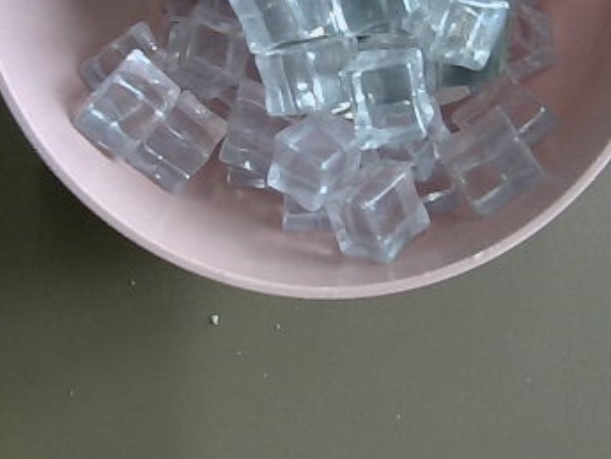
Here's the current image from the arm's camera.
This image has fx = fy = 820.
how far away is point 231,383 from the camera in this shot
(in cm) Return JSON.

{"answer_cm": 33.8}

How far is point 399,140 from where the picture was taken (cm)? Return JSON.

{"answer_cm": 24.5}

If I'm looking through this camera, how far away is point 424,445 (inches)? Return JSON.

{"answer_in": 13.5}

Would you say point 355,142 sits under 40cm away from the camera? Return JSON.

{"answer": true}

